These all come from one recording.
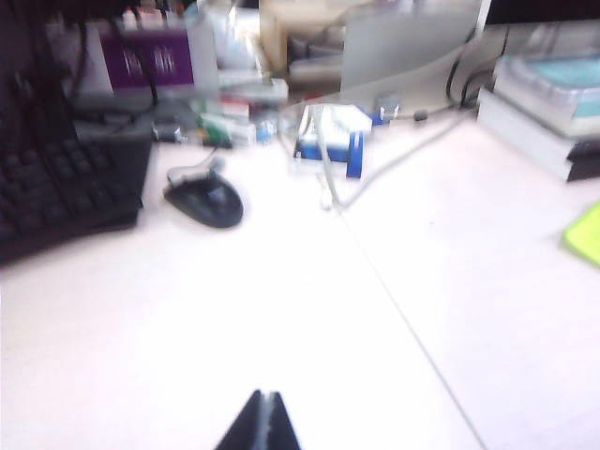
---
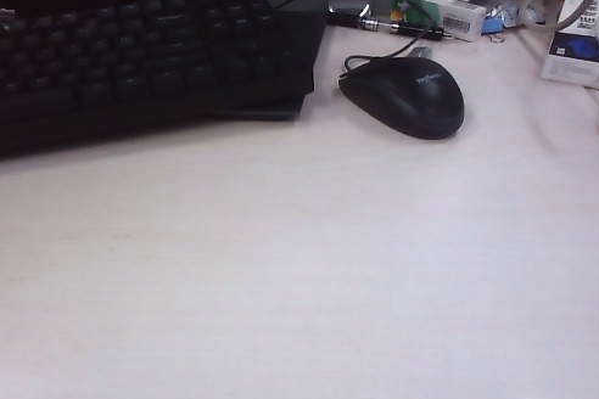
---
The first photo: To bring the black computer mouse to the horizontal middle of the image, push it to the right.
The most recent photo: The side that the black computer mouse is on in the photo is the right.
